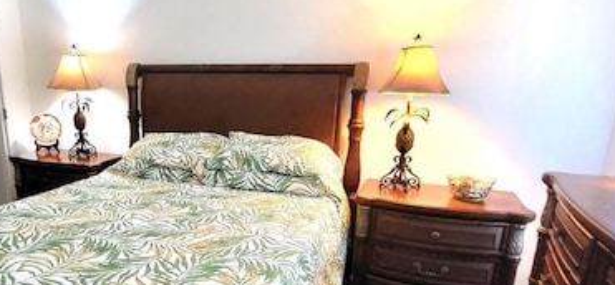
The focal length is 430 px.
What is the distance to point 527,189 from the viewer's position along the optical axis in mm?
2441

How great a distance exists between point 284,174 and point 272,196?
160mm

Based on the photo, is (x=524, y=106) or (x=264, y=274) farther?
(x=524, y=106)

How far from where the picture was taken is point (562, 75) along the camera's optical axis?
7.63 ft

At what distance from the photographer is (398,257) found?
83.2 inches

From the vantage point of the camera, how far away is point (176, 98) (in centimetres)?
265

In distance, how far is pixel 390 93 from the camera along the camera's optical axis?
2351 millimetres

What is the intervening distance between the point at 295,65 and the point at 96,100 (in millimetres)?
1485

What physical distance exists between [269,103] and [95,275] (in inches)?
64.2

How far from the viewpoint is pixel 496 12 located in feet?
7.70

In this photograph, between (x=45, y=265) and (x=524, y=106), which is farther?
(x=524, y=106)

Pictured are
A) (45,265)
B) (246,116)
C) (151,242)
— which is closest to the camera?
(45,265)

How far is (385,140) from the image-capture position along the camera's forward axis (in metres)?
2.54

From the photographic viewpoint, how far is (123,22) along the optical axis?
2.76m

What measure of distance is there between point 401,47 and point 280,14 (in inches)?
27.7

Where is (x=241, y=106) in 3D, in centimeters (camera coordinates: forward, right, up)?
(257, -42, 21)

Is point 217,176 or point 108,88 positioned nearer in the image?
point 217,176

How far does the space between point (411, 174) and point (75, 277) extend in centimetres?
184

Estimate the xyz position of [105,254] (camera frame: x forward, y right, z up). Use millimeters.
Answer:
(1203, -622, -342)

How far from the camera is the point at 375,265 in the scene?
2149 millimetres

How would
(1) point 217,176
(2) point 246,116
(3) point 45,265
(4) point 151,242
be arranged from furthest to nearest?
1. (2) point 246,116
2. (1) point 217,176
3. (4) point 151,242
4. (3) point 45,265

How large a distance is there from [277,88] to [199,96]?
50 centimetres

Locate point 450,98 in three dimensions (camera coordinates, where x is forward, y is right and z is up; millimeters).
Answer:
(2446, 728, 220)
